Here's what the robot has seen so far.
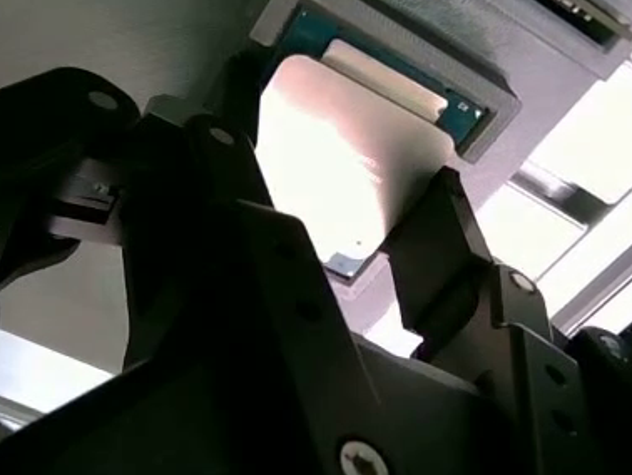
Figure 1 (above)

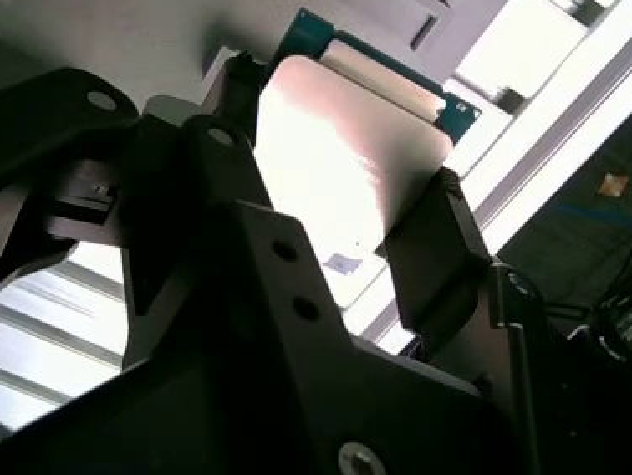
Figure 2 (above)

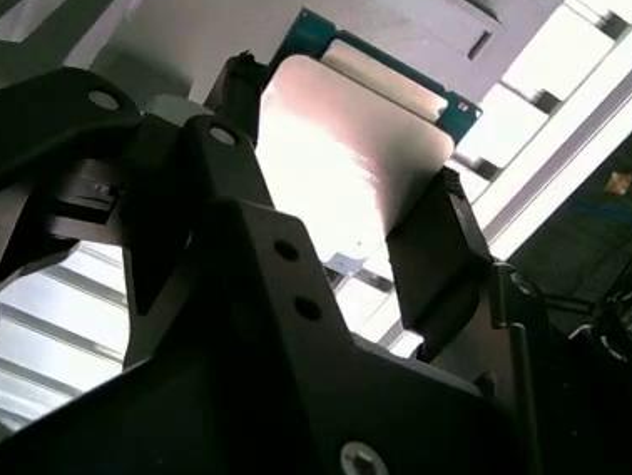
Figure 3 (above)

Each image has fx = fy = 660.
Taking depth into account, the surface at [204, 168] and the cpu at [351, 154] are 2 inches apart.
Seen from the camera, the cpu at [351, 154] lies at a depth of 6 inches.
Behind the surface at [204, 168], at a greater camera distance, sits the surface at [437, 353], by 1 inch.
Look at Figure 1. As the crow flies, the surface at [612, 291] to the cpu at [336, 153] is 4 inches.
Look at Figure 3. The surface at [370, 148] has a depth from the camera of 6 inches.
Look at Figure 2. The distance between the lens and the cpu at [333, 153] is 6 inches.
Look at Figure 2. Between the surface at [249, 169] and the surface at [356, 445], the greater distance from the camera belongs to the surface at [249, 169].
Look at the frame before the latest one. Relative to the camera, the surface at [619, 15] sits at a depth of 9 inches.
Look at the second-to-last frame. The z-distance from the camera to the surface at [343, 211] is 6 inches.
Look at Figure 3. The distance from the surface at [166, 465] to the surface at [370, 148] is 4 inches.
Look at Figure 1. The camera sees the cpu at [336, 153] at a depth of 6 inches.
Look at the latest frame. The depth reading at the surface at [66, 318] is 14 inches.
